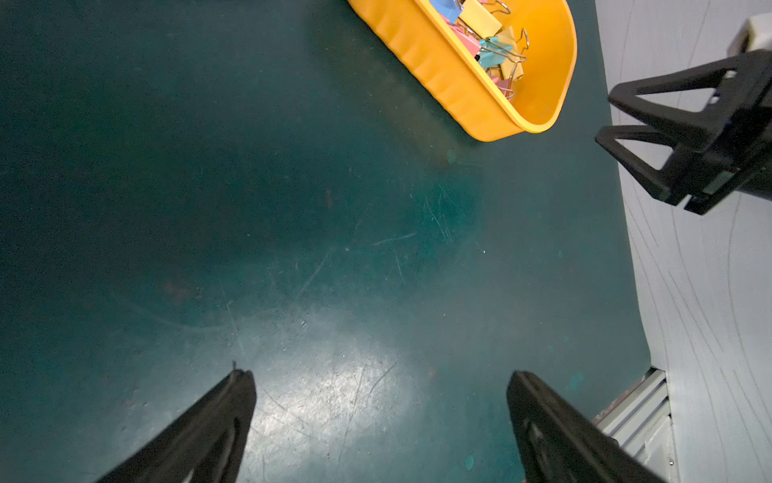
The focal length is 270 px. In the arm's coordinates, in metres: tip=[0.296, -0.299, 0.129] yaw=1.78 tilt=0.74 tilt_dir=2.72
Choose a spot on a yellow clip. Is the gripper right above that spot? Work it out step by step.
Yellow clip: at (475, 15)
Where the gripper would land: (307, 325)
Error right in the picture ≈ 0.157 m
Error up in the picture ≈ 0.279 m
Picture right, in the arm's axes = (cos(yaw), sin(yaw)) = (cos(1.78), sin(1.78)) = (-0.208, 0.978)
Picture up, in the arm's axes = (-sin(yaw), cos(yaw)) = (-0.978, -0.208)
Move = error right × picture right + error up × picture up = 0.157 × (-0.208, 0.978) + 0.279 × (-0.978, -0.208) = (-0.306, 0.096) m
New position = tip + move = (0.296, -0.299) + (-0.306, 0.096) = (-0.010, -0.203) m
Length of the move = √((-0.306)² + 0.096²) = 0.321 m
Lined up (within 0.02 m)? 0.321 ≥ 0.02, so no
